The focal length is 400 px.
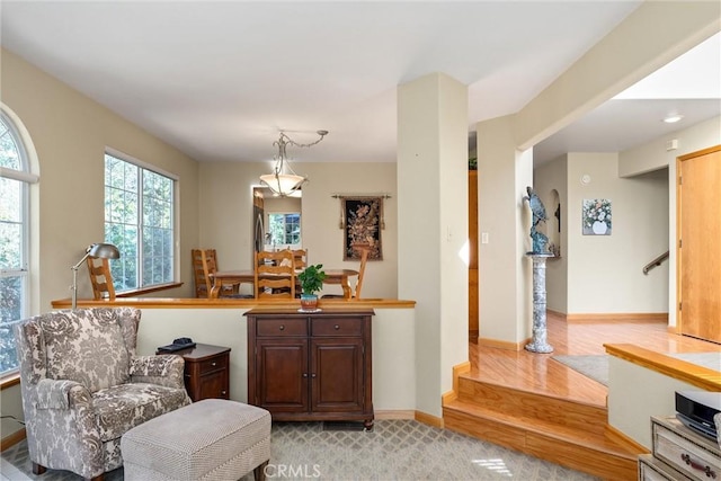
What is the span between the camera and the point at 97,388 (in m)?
2.56

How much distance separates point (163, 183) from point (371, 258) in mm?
3309

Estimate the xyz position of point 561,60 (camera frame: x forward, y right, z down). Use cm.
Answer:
(294, 149, -134)

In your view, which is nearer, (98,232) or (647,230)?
(98,232)

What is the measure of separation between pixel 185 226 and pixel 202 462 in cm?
462

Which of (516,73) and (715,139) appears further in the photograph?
(715,139)

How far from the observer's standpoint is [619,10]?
2355 millimetres

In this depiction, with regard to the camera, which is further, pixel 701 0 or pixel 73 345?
pixel 73 345

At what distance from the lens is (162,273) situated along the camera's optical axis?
5.30 m

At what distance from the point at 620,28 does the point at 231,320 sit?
3.45 meters

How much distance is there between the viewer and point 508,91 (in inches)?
138

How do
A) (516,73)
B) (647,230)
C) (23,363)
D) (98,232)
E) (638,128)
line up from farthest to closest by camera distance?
(647,230) > (638,128) > (98,232) > (516,73) > (23,363)

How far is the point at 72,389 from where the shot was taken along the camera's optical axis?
7.15ft

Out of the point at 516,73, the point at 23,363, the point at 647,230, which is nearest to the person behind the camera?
the point at 23,363

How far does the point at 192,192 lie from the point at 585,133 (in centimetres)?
554

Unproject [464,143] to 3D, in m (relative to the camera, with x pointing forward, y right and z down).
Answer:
(3.33, 0.88, -0.82)

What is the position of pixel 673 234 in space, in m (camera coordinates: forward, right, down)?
(4.70, 3.72, -0.07)

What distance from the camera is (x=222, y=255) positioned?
6.53 meters

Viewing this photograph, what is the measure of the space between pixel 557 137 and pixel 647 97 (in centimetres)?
132

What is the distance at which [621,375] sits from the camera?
7.86 ft

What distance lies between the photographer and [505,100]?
3.71 m

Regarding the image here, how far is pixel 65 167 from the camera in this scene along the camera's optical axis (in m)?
3.32

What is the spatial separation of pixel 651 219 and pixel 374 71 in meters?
4.83
